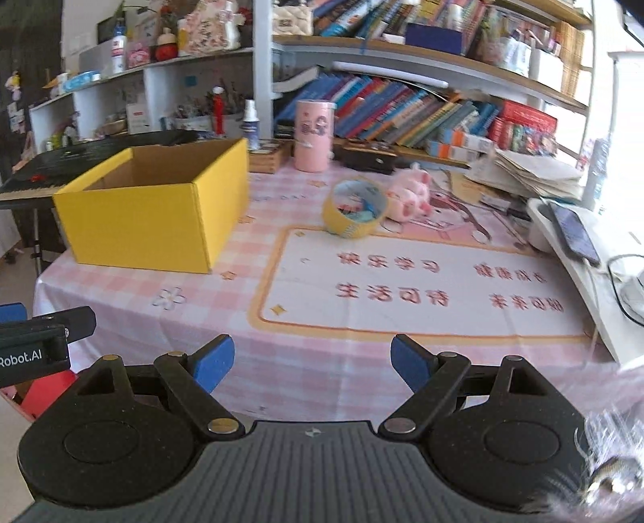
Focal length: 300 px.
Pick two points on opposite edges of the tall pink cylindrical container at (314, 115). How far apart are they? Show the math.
Physical size ~ 8.5 cm
Opposite edges: (294, 135), (333, 137)
Size in the image = sqrt((333 - 294)**2 + (137 - 135)**2) = 39 px
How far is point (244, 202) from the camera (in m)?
0.485
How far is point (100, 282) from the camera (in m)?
0.333
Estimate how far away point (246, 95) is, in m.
0.893
